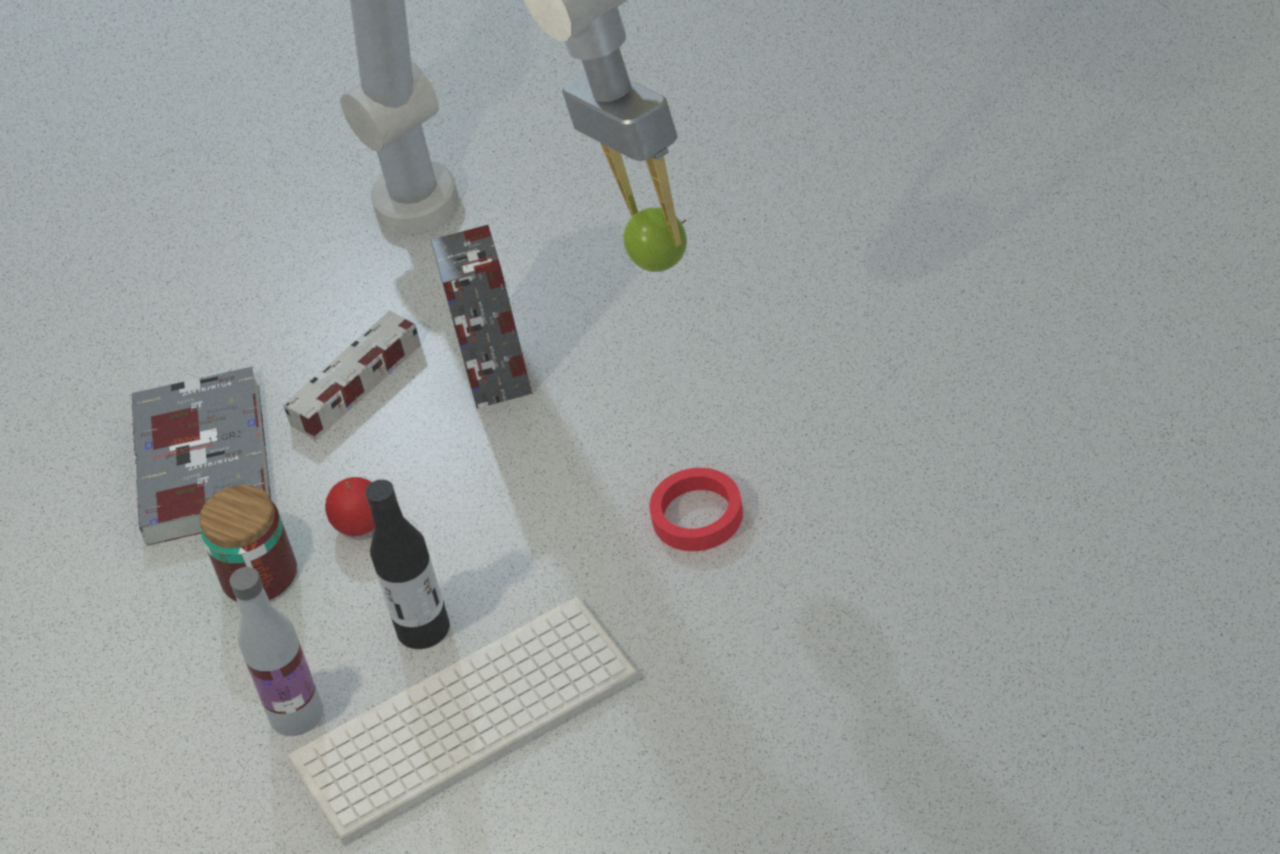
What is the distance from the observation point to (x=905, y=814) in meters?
2.809

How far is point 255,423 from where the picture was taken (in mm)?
3259

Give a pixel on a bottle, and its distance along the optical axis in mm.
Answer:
(405,572), 2945 mm

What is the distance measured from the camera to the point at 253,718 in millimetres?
3008

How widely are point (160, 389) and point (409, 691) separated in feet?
1.865

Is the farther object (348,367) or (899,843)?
(348,367)

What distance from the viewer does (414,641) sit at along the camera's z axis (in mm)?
3030

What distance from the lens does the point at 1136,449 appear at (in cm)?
308.9

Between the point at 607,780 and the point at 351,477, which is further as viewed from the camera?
the point at 351,477

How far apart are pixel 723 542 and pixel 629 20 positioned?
92.6 centimetres

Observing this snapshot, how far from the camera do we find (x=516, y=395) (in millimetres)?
3270

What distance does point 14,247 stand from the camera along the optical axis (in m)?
3.579

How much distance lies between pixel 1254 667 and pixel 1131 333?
0.494 meters

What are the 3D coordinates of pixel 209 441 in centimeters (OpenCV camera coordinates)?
(-50.1, 1.7, 325.0)

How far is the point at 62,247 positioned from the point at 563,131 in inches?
25.85

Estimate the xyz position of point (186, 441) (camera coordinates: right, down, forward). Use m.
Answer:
(-0.528, 0.017, 3.255)

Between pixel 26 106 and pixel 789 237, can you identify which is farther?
pixel 26 106

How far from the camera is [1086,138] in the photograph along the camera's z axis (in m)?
3.436
